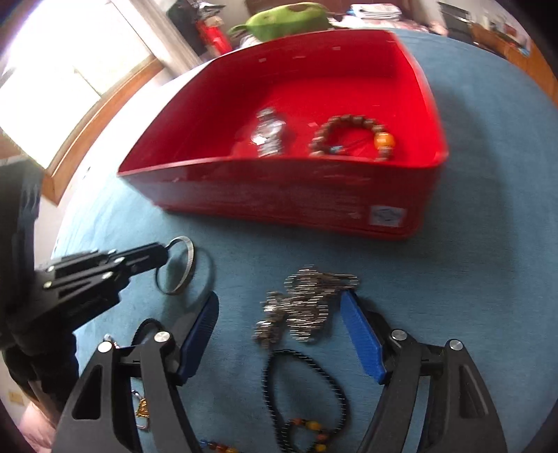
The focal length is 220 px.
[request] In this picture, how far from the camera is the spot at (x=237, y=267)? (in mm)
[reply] 148 mm.
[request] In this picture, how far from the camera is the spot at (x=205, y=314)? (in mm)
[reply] 93 mm.
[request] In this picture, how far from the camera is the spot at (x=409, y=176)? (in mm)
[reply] 66 mm.
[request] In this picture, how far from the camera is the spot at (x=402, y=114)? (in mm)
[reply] 154 mm.
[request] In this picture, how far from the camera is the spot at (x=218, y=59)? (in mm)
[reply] 221 mm.
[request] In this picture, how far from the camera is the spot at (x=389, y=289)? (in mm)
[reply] 109 mm.
